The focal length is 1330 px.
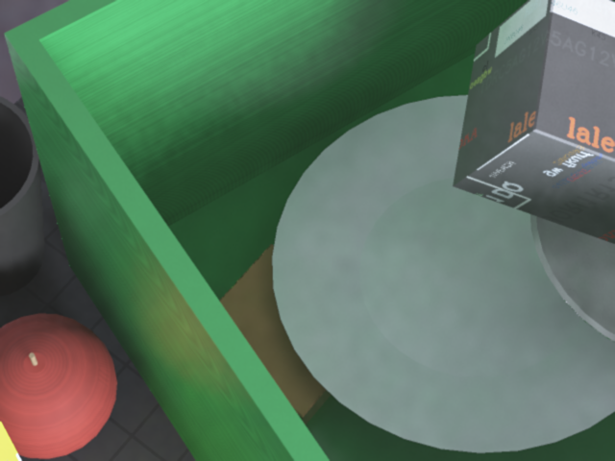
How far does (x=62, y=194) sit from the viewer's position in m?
0.598

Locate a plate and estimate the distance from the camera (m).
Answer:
(430, 296), 0.680 m

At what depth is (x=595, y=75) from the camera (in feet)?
1.749

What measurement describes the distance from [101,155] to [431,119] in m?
0.273

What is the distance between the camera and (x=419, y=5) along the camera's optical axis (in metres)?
0.685

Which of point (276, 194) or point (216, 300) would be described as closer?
point (216, 300)

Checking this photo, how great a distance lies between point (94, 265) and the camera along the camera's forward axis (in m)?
0.626

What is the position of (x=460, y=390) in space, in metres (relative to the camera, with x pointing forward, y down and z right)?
(0.649, 0.078, 0.075)

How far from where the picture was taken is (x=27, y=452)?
63.0cm

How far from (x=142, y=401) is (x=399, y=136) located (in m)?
0.196

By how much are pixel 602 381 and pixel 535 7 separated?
19.4cm

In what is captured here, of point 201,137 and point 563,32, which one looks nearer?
point 563,32

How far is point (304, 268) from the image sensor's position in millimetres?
681

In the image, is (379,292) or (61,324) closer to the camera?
(61,324)

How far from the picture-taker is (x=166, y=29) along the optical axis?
56.1 cm

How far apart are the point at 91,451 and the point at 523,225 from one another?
0.824ft

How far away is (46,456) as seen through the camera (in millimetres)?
635

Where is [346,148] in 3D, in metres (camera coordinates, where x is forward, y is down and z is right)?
(0.714, -0.044, 0.021)
